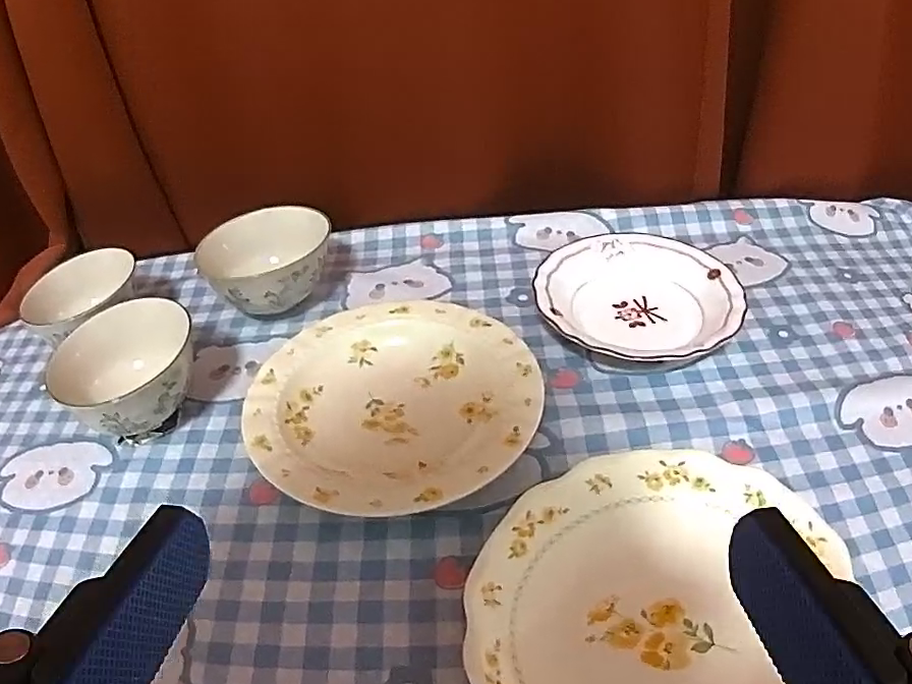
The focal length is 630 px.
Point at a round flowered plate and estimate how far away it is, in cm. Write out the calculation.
Position in the image: (384, 410)
Edges: (246, 443), (540, 374)
Size in the image = √((540 − 246)² + (443 − 374)²) = 302 px
True size ≈ 20.3 cm
Depth = focal length × true size ÷ size in the image = 630 × 20.3 ÷ 302 = 42.3 cm
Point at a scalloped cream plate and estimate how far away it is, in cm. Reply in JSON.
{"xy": [616, 659], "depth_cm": 29.0}
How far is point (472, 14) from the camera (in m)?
0.521
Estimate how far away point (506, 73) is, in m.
0.561
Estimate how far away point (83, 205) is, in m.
0.591
